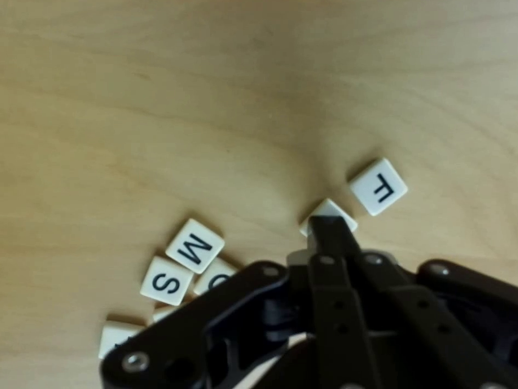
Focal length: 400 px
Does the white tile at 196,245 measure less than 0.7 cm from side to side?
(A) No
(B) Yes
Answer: A
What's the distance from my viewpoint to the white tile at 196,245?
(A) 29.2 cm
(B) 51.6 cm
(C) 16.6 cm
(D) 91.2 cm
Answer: C
